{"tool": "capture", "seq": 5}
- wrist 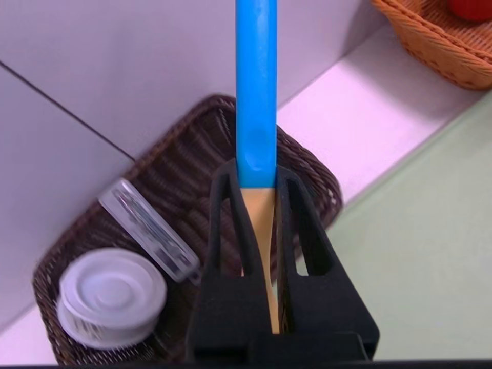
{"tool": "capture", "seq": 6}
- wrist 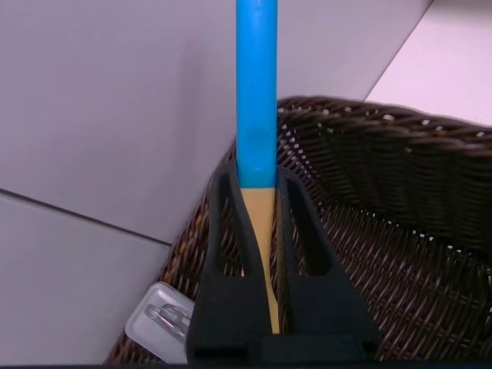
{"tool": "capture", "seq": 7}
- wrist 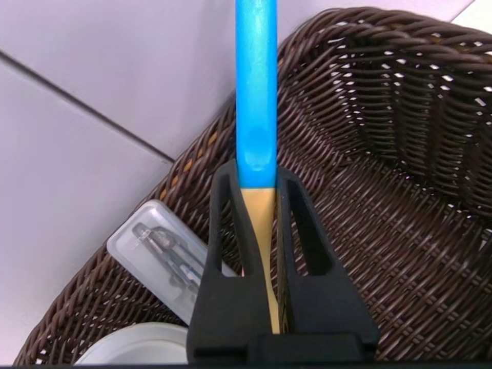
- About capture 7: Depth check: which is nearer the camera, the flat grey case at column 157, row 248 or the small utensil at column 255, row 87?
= small utensil
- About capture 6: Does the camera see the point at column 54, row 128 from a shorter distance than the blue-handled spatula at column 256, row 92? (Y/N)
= N
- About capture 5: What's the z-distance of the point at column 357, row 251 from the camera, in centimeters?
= 36.1
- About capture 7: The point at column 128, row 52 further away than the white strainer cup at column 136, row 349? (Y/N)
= N
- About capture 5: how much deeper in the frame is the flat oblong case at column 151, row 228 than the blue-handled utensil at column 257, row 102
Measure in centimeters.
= 23.5
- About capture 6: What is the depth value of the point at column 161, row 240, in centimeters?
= 22.6
